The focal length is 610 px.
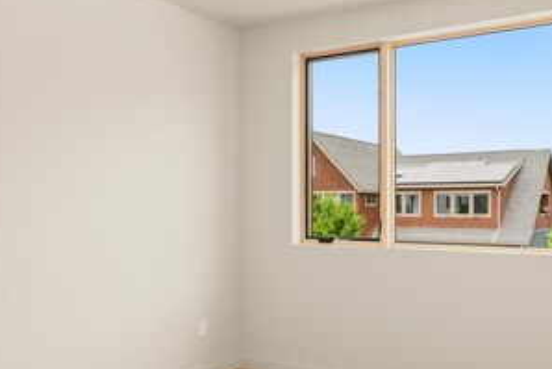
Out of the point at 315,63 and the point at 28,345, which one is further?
the point at 315,63

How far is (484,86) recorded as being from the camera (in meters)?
3.85

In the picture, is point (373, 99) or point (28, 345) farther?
point (373, 99)

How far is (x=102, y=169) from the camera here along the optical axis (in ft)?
12.4

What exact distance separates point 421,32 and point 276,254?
6.15ft

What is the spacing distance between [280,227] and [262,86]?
3.53 ft

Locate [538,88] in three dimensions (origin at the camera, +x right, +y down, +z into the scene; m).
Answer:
(1.60, -0.59, 3.65)

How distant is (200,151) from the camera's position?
448cm

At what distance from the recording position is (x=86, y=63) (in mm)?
3701

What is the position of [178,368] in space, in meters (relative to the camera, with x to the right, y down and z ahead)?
(-0.66, 1.26, 4.24)

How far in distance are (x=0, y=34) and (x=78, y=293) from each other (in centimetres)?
145

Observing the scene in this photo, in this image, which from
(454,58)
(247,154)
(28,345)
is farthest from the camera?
(247,154)

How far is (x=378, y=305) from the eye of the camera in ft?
13.3

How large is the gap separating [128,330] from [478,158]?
2474mm

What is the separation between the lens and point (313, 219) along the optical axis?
4.58 meters

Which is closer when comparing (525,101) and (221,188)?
(525,101)

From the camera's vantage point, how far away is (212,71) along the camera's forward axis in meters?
4.58

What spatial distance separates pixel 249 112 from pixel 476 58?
175cm

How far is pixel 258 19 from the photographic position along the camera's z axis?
14.9 ft

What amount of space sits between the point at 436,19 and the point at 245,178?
1.84m

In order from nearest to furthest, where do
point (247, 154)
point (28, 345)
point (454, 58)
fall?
1. point (28, 345)
2. point (454, 58)
3. point (247, 154)

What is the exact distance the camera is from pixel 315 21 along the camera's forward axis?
4431mm

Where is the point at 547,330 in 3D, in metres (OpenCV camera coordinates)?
(1.56, 0.84, 3.37)
